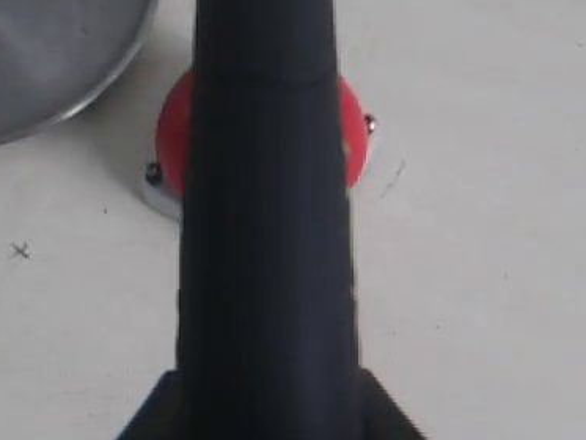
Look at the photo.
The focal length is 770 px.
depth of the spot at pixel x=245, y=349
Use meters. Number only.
0.084
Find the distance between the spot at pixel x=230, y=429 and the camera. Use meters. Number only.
0.083
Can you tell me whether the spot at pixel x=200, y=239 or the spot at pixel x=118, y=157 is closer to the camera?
spot at pixel x=200, y=239
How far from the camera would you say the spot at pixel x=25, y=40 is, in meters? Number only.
0.394
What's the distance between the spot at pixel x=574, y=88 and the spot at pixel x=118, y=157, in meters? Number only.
0.230
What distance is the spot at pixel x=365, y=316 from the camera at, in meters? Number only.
0.349
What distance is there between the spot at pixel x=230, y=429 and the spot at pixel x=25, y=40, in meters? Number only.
0.356
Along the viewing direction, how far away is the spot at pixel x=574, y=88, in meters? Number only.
0.399
